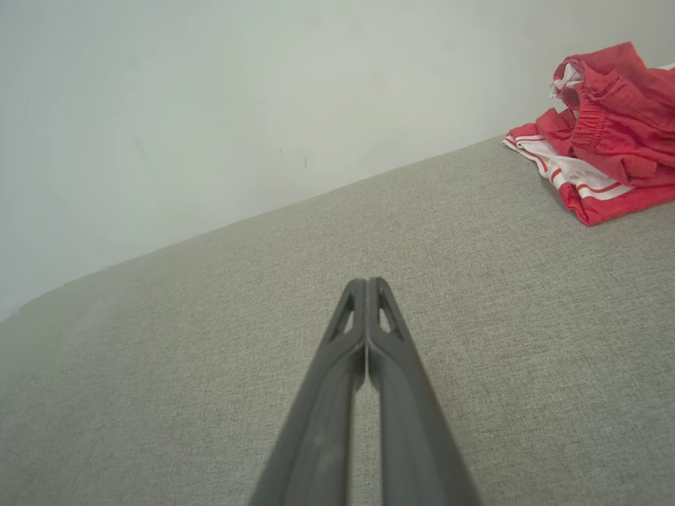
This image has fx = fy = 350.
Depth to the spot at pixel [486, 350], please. 18.5 centimeters.
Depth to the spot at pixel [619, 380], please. 14.5 centimeters.
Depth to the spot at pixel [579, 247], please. 21.7 centimeters.
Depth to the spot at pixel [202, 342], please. 28.8 centimeters.
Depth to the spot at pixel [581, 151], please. 24.0 centimeters.
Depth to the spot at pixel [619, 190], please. 22.7 centimeters.
